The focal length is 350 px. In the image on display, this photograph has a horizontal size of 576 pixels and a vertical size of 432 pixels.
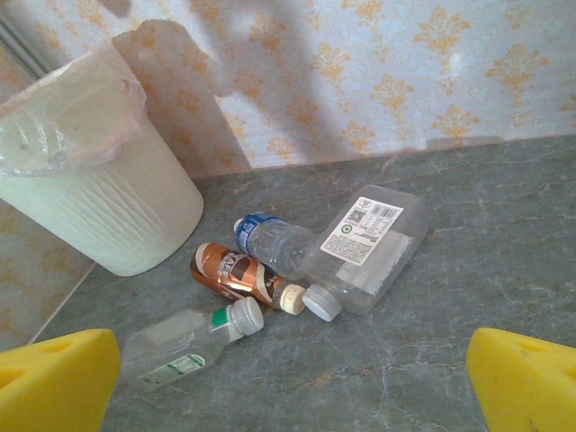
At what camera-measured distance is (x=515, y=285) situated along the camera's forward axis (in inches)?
12.91

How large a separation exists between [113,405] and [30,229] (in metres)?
0.44

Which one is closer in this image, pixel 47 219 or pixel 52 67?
pixel 47 219

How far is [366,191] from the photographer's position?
0.42 meters

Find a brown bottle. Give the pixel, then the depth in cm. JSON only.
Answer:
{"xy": [236, 274], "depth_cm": 42.4}

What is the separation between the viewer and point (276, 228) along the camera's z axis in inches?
16.67

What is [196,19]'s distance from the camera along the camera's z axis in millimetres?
501

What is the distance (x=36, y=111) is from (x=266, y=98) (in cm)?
30.6

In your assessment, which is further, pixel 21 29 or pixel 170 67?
pixel 21 29

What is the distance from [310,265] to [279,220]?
0.09m

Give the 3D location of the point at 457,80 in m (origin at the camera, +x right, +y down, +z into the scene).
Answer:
(0.204, -0.163, 0.428)

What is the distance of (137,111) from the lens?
1.607 ft

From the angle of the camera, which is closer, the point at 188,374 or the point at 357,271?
the point at 357,271

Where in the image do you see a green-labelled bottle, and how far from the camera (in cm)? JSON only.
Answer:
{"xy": [184, 349], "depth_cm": 38.0}

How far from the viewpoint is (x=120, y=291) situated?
59.7 centimetres

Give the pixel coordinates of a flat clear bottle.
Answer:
(371, 247)

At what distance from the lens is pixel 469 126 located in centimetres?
46.5

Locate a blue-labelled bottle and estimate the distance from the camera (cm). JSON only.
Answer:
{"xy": [268, 239], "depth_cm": 41.4}

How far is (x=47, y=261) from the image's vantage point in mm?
707

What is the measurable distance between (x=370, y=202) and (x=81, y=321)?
1.686ft

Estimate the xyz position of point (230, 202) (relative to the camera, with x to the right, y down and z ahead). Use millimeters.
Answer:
(-110, -20, 640)
